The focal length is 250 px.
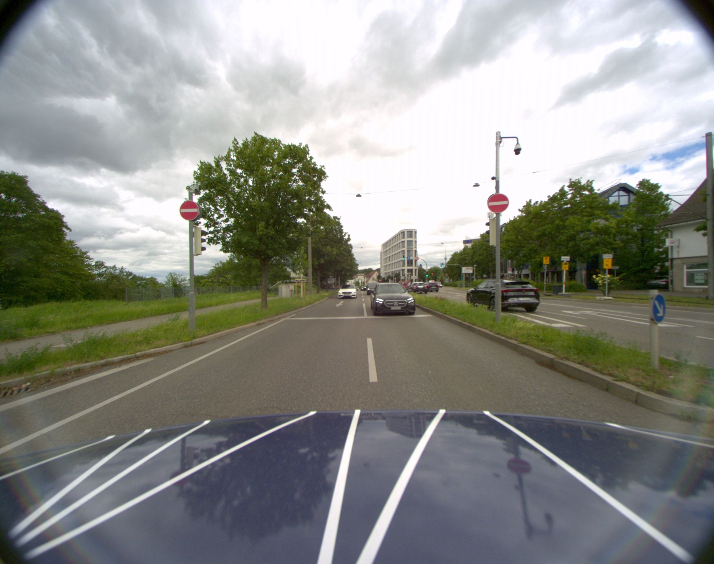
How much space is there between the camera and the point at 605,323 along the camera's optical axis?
29.2ft

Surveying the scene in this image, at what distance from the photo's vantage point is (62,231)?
2420 centimetres

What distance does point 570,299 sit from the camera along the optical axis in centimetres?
1771

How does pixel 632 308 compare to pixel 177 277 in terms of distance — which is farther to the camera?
pixel 177 277

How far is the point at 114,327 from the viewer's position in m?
9.64

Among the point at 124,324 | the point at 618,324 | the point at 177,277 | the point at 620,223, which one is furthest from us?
the point at 177,277

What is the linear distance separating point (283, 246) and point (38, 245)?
24.9m

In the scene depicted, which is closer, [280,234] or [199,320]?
[199,320]

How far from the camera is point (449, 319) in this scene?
9586 millimetres

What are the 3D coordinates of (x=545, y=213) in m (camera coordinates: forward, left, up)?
(31.34, -23.42, 8.88)

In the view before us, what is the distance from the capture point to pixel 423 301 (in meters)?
15.1

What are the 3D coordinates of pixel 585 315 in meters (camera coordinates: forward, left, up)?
(11.04, -9.99, -1.35)

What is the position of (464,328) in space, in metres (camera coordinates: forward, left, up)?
(7.98, -3.37, -1.38)

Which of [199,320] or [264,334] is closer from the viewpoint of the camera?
[264,334]

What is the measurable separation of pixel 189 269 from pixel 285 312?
5.75 m

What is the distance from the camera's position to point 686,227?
22294 mm

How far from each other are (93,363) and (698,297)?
34.7 meters

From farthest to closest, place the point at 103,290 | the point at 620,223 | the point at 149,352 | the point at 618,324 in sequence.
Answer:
the point at 103,290 → the point at 620,223 → the point at 618,324 → the point at 149,352

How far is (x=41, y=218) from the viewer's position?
71.1 ft

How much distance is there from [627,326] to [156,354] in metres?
13.9

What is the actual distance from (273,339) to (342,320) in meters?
3.98

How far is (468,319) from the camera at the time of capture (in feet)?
27.6

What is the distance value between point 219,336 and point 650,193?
46953 millimetres
